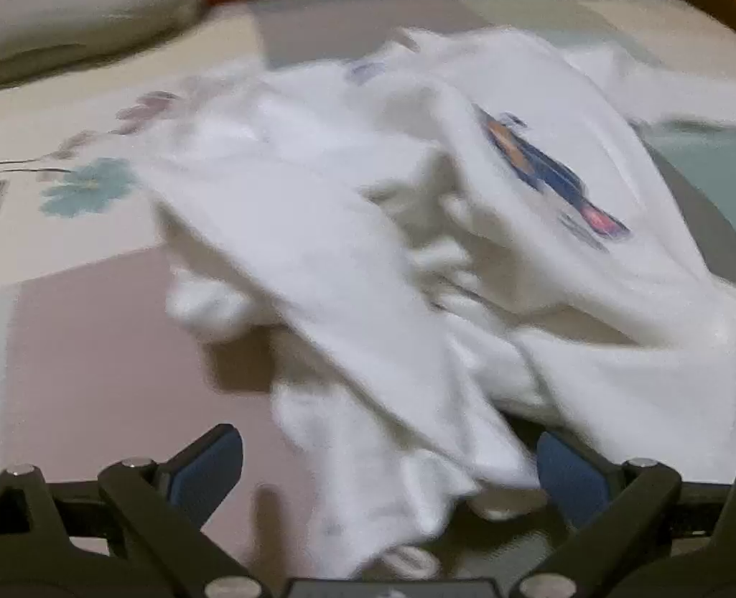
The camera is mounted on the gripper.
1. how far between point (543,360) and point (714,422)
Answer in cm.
Roughly 5.6 cm.
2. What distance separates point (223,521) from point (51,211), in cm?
About 23.3 cm.
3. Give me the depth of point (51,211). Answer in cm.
Point (51,211) sits about 29.0 cm away.
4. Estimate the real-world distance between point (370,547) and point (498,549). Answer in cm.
Around 6.2 cm.
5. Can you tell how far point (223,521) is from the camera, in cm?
Approximately 16.7 cm.
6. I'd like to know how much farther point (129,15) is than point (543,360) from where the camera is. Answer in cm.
Point (129,15) sits 28.0 cm further back.
